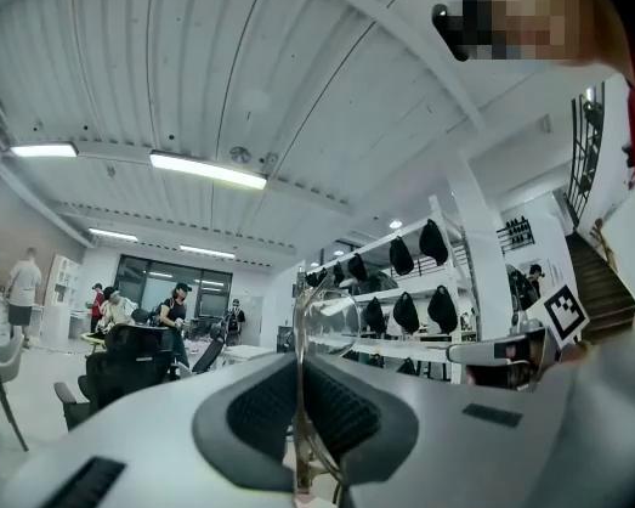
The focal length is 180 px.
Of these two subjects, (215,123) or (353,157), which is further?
(353,157)

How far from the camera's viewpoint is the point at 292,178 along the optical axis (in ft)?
7.308

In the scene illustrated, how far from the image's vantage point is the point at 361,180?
229.2 centimetres

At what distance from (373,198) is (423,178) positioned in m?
0.730

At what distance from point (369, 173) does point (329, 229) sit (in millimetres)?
1335

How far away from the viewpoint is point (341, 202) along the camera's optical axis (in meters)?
2.709

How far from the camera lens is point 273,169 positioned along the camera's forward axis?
2.078m

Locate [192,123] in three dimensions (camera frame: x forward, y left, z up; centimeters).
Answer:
(134.5, 118.0, 131.5)

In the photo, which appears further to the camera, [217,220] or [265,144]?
[217,220]

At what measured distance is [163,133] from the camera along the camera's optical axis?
4.401 feet

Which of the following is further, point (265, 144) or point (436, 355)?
point (265, 144)

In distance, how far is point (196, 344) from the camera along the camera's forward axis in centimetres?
387.5

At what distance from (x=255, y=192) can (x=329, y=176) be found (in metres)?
1.065

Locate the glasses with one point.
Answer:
[305,333]

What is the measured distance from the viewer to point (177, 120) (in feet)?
4.178

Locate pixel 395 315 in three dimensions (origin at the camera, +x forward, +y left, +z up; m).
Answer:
(1.119, -0.510, -0.391)

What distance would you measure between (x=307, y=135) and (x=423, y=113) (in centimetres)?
112.8

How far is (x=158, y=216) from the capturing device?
2764mm
